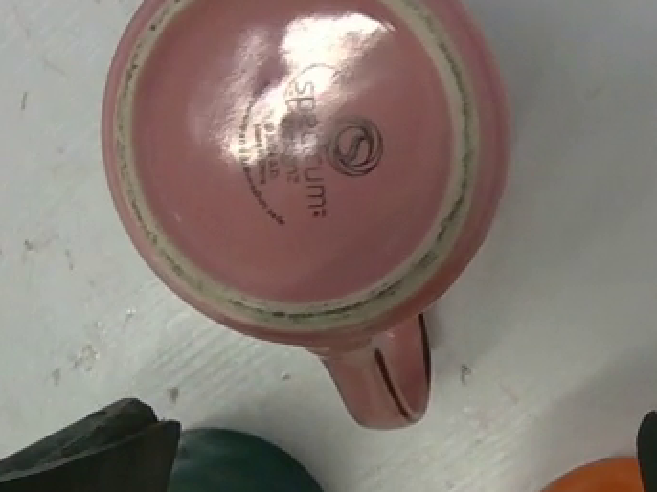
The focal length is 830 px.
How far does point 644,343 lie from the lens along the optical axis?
272 mm

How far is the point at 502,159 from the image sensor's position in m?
0.166

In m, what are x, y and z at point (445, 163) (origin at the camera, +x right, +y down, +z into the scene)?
(0.023, -0.015, 0.159)

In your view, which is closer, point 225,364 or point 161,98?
point 161,98

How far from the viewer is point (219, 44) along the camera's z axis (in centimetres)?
15.9

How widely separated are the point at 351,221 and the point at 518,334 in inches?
5.43

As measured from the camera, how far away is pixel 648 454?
0.137 metres

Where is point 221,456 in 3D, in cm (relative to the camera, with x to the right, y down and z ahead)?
(-3.6, 7.2, 28.2)

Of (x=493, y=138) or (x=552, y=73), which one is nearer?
(x=493, y=138)

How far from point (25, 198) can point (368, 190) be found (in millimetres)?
189

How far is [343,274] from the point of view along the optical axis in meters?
0.165

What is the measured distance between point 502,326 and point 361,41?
152 millimetres

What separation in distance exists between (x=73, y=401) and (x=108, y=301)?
41mm

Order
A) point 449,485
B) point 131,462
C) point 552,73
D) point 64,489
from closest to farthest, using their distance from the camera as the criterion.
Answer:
point 64,489
point 131,462
point 552,73
point 449,485

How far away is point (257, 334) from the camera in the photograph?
177 mm

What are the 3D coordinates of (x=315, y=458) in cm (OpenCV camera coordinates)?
(-0.4, 7.8, 30.1)

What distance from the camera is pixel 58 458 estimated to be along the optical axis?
0.365 feet

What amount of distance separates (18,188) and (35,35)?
0.053 m

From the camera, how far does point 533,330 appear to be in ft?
0.917

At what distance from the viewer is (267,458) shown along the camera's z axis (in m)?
0.292

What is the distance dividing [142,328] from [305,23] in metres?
0.179

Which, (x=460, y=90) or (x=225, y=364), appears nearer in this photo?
(x=460, y=90)

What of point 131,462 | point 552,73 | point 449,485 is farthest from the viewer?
point 449,485
